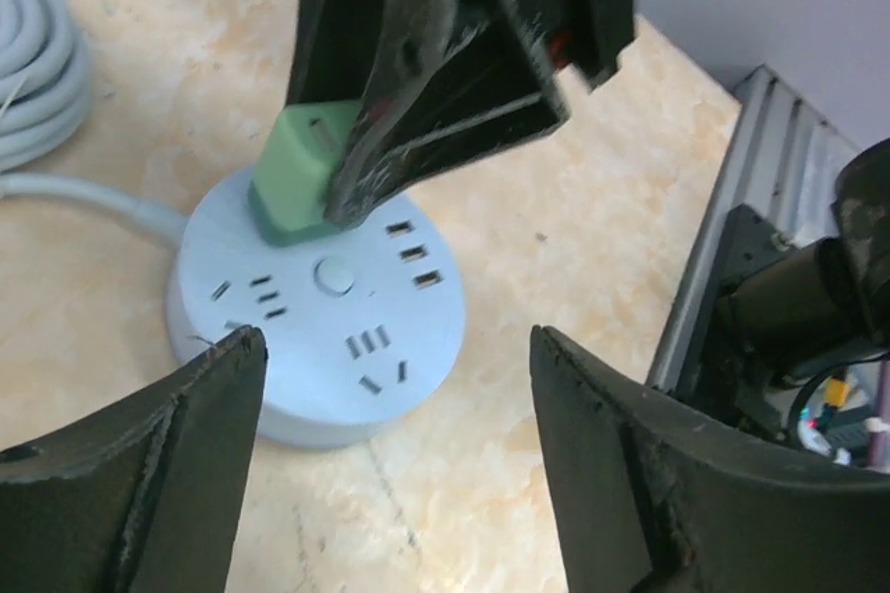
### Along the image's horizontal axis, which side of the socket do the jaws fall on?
Right

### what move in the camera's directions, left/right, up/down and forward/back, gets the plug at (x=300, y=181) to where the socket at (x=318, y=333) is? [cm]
Right: 0.3 centimetres, then down: 4.8 centimetres, then forward: 2.1 centimetres

